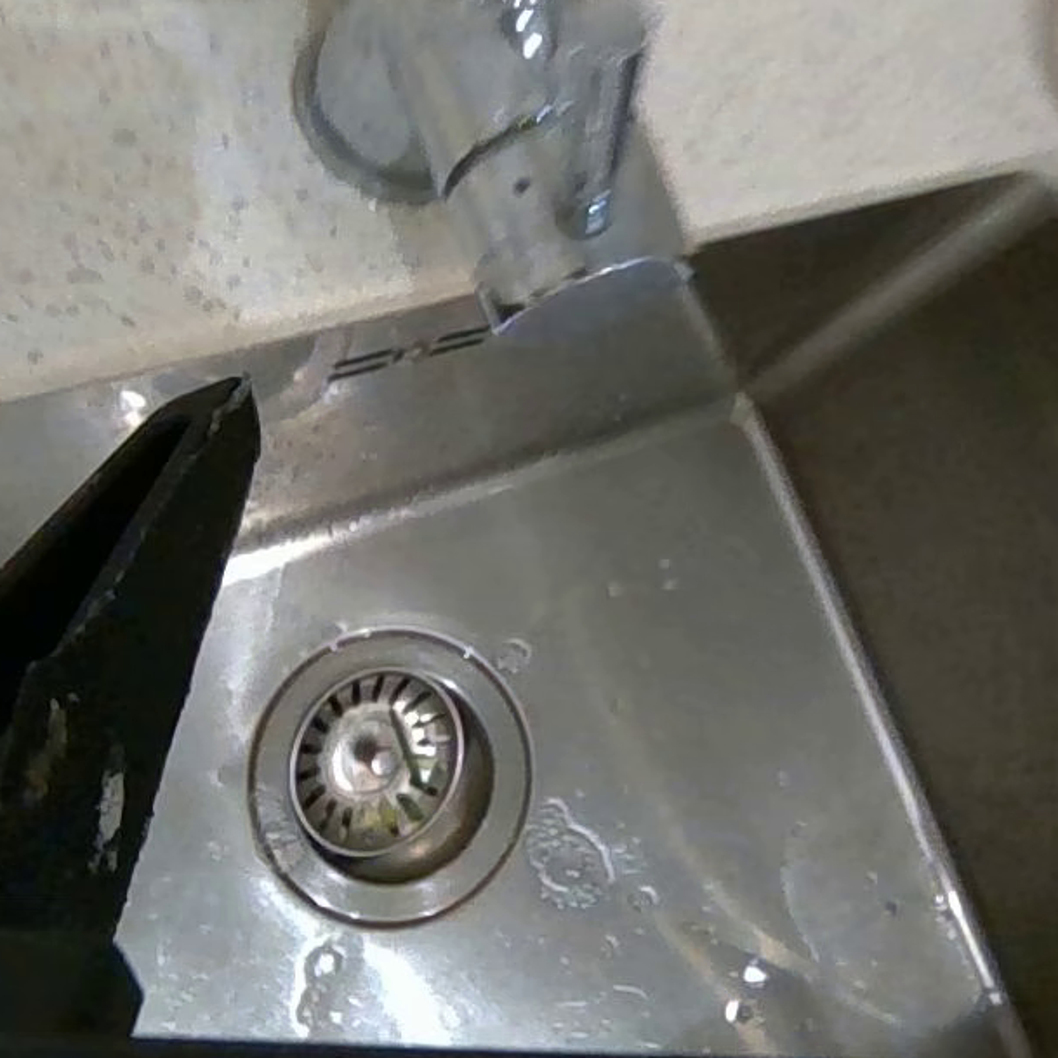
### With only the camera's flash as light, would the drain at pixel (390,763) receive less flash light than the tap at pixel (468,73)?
Yes

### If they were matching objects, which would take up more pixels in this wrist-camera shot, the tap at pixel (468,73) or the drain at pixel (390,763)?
The tap

